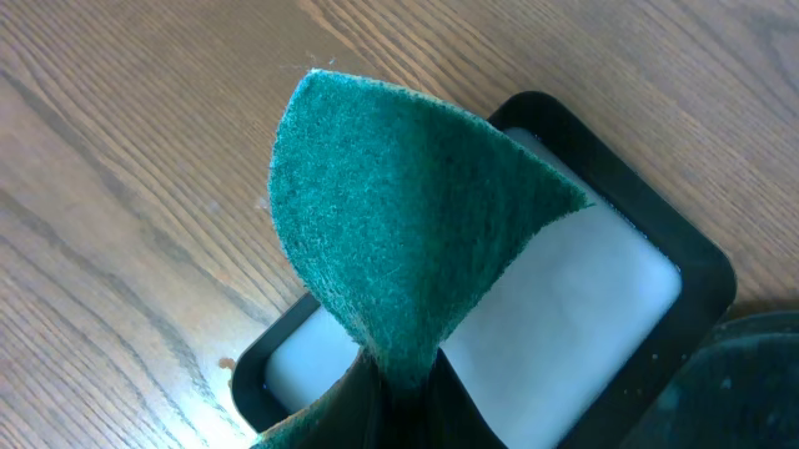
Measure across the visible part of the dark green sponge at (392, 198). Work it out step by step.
Physical size ≈ 4.9 cm
Opposite edges: (310, 288), (471, 113)
Size in pixels = sqrt((471 - 310)^2 + (288 - 113)^2) = 238 px
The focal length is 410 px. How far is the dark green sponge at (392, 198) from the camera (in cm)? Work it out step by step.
Distance from the camera = focal length * physical size / size in pixels = 410 * 4.9 / 238 = 8.4 cm
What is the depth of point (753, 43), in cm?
32.7
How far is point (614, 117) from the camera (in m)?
0.307
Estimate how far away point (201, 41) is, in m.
0.297
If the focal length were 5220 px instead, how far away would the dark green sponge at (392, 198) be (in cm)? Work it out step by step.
Distance from the camera = focal length * physical size / size in pixels = 5220 * 4.9 / 238 = 107.5 cm
